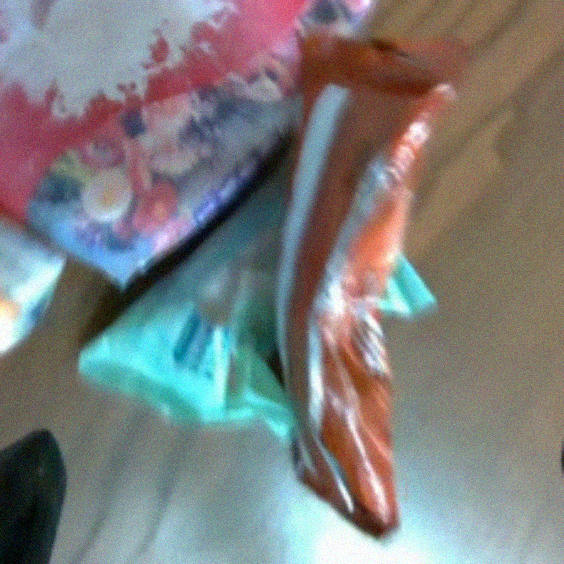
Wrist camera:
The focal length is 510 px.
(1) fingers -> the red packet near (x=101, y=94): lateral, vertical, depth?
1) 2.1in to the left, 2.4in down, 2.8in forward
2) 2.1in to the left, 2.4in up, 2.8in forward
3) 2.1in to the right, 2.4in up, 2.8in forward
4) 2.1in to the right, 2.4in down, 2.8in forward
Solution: 2
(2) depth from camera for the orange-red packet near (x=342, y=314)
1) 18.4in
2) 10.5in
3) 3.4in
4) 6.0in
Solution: 4
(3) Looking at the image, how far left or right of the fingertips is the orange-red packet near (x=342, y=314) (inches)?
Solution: 0.5in to the right
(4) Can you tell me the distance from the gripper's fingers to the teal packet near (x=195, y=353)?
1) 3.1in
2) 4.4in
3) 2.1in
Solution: 1
